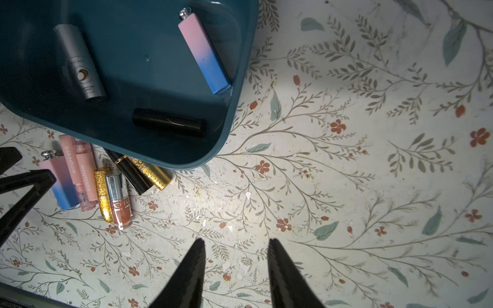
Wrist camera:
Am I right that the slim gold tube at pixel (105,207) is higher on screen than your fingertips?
yes
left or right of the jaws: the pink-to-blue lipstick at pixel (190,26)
left
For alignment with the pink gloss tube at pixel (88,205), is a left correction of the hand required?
yes
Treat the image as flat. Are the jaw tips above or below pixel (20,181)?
below
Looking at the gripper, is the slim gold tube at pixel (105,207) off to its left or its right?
left
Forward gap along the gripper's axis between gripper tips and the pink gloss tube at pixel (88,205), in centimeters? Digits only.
12.2
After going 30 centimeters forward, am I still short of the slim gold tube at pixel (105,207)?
no
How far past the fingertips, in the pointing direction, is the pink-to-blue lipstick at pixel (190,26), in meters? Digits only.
0.128
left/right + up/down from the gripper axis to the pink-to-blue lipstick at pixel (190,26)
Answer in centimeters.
left: 4.6, up: 11.3
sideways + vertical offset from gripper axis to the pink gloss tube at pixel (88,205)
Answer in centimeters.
left: 21.5, down: 8.7
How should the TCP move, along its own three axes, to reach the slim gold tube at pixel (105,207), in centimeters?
left: 18.4, down: 8.2, forward: 11.6
